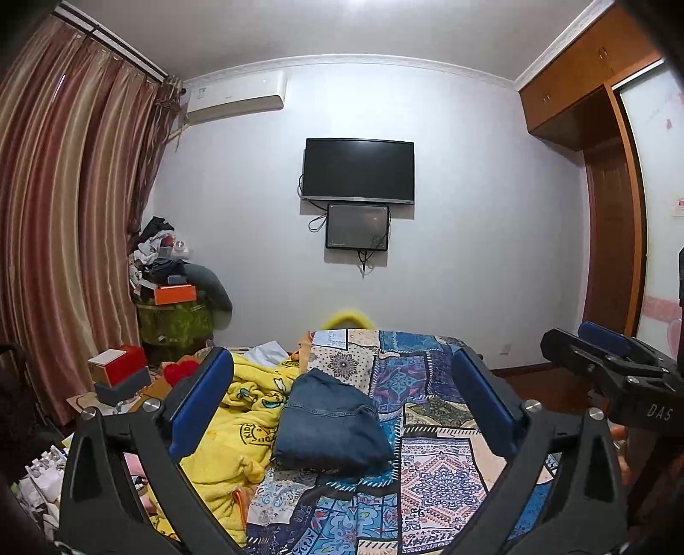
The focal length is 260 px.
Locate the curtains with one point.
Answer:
(64, 239)

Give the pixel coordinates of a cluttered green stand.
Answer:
(175, 316)

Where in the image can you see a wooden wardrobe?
[616,239]

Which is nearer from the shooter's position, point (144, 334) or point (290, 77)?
point (144, 334)

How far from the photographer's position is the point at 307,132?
1659mm

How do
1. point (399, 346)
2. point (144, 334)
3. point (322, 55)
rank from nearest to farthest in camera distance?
point (399, 346) < point (144, 334) < point (322, 55)

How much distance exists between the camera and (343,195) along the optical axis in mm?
1623

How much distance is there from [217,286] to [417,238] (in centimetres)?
137.1

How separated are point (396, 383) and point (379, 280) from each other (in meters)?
1.01

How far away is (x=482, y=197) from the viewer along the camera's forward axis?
165.1cm

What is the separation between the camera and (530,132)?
1545 mm

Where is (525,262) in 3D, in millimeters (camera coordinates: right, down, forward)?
(1423, -113, 1682)

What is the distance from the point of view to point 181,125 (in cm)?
168.7

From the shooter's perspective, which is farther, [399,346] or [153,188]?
[153,188]

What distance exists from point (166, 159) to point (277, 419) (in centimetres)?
221.9

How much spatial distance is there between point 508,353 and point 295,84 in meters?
2.73

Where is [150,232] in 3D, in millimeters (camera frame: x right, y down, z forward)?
(-1471, -345, 1608)

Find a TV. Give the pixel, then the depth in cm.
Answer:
(358,170), 160.5 cm

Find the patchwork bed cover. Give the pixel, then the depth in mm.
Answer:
(432,474), 376 mm

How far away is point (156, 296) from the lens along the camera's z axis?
1210 mm

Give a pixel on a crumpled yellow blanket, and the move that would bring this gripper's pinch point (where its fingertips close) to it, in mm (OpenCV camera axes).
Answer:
[240, 431], offset (-234, 321, 363)

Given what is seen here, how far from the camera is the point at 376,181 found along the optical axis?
5.268 ft

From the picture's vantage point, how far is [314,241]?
1728 millimetres
